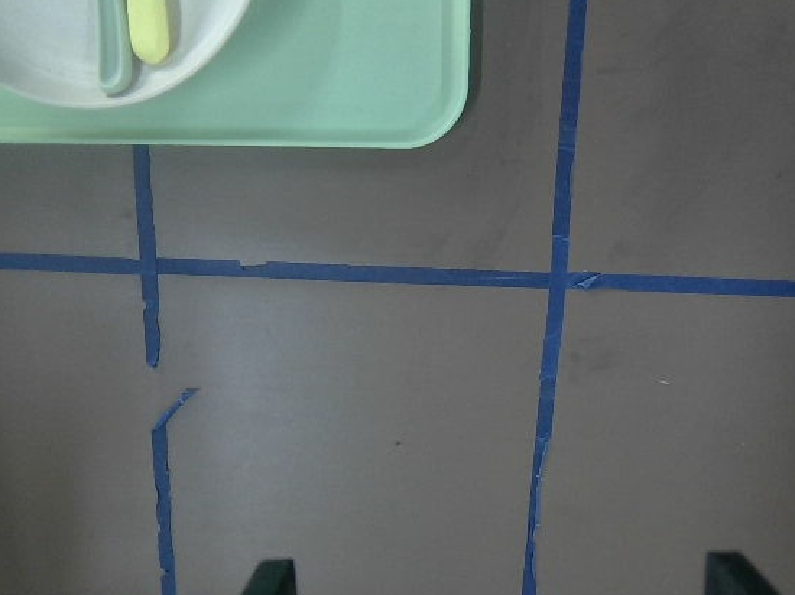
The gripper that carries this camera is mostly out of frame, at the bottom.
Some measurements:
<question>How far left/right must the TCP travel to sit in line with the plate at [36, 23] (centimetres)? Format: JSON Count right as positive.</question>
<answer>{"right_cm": -23.8}</answer>
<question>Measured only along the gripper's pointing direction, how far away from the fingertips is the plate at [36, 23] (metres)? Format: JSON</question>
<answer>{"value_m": 0.224}</answer>
